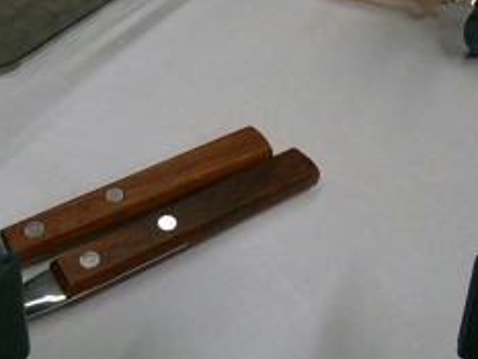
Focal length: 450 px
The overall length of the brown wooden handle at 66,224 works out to 10 cm.
